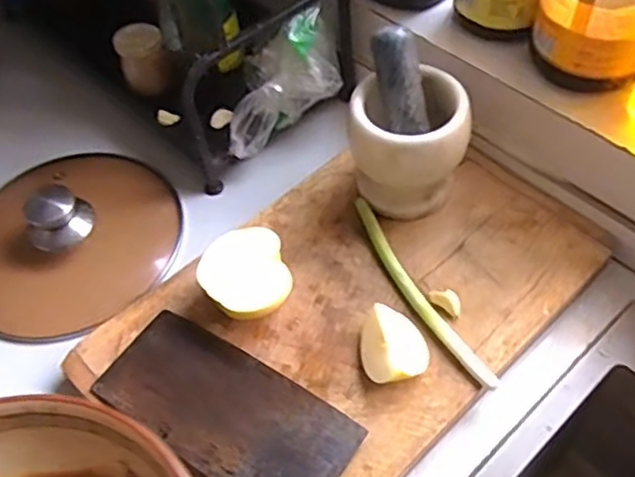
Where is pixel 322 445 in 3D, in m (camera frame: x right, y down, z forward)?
(0.004, 0.164, 0.510)

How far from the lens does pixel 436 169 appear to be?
0.594 metres

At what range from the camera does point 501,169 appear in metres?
0.694

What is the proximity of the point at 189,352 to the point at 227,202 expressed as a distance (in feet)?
0.708

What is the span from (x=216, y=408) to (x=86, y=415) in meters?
0.194

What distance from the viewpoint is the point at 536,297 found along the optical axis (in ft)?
1.953

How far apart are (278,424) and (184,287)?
171 millimetres

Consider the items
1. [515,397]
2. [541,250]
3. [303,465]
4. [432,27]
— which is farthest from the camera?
[432,27]

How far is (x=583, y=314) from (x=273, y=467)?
331 millimetres

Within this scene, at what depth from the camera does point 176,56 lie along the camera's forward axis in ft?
2.406

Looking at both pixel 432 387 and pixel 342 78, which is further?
pixel 342 78

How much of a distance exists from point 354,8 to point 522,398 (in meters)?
0.458

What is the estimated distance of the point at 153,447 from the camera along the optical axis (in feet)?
1.151

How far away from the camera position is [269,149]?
2.486 ft

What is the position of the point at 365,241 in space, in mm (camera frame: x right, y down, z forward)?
(48, 3, 643)

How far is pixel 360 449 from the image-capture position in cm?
52.0

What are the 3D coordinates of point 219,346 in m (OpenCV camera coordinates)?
(-0.088, 0.097, 0.583)

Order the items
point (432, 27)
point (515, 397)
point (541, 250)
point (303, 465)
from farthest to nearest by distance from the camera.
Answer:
point (432, 27) > point (541, 250) > point (515, 397) > point (303, 465)

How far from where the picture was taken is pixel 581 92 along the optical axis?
2.081 feet

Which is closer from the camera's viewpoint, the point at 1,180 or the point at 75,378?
the point at 75,378

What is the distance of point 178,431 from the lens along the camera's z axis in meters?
0.528

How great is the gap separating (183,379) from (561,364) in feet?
1.116

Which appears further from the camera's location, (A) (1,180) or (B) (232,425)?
(A) (1,180)
